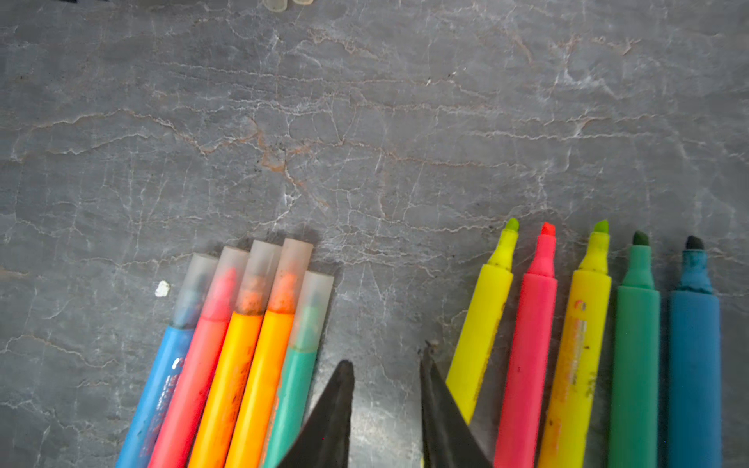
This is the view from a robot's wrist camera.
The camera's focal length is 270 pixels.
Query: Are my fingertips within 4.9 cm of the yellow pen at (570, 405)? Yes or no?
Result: No.
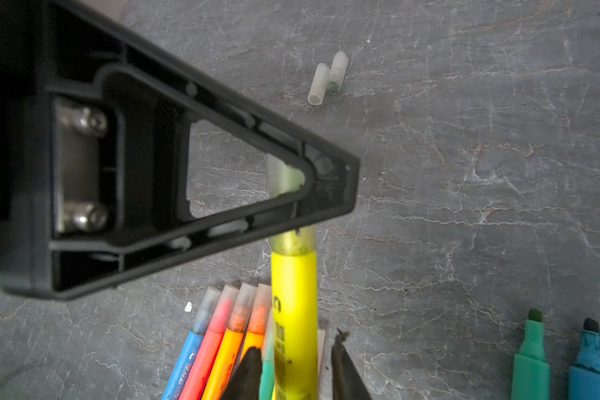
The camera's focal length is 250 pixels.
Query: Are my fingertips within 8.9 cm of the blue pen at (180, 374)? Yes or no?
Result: No.
